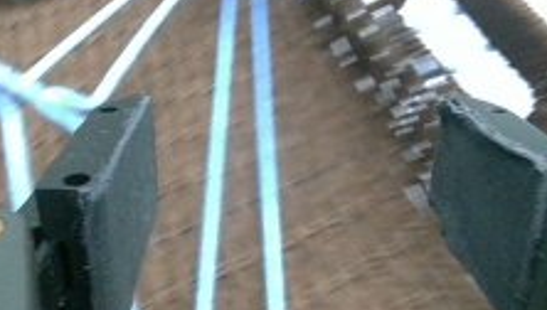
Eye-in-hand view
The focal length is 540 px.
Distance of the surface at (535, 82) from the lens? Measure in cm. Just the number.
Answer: 20.9
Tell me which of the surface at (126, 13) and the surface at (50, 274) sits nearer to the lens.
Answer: surface at (50, 274)
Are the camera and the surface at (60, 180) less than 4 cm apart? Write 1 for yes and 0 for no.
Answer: 0
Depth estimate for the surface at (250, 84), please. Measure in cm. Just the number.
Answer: 29.9
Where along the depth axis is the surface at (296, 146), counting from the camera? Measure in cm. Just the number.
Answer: 28.2
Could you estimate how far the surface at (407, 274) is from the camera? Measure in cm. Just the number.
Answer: 25.3
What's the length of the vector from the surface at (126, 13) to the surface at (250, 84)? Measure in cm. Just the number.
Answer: 8.6
